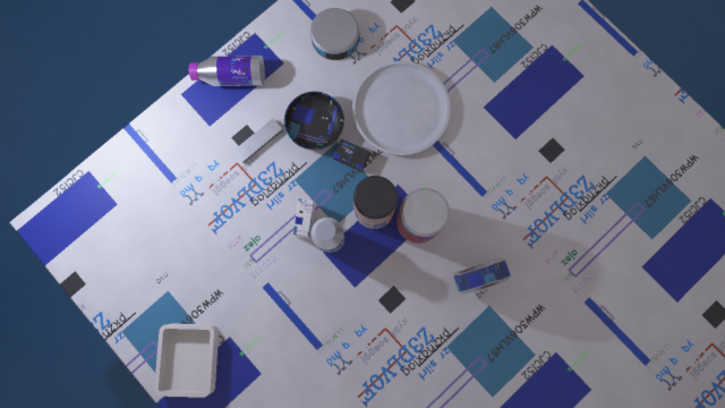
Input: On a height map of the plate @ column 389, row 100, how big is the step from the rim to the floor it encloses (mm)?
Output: 10 mm
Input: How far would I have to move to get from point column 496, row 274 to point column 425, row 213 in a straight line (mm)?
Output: 143 mm
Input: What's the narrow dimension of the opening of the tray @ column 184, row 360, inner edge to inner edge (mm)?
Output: 75 mm
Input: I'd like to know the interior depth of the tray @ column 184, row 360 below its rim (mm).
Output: 22 mm
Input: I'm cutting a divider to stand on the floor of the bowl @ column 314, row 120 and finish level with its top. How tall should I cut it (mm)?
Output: 27 mm
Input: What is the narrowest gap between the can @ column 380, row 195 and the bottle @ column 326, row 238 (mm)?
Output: 31 mm
